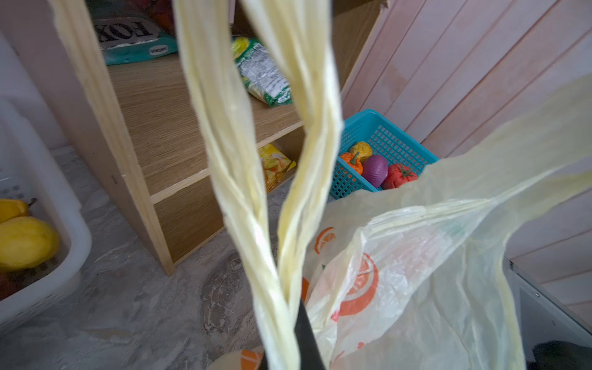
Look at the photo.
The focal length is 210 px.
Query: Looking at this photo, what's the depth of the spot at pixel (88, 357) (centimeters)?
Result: 22.5 centimeters.
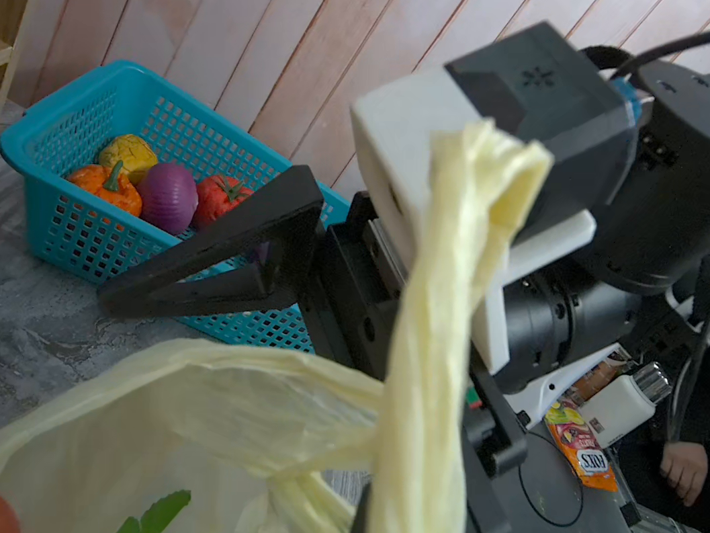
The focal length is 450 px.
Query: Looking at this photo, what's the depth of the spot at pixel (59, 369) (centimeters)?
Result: 37.3 centimeters.
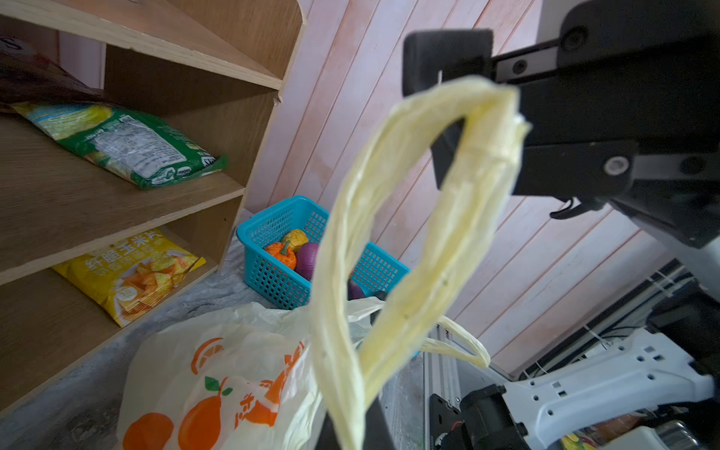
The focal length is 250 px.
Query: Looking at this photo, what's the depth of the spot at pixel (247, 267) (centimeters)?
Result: 43.9 centimeters.
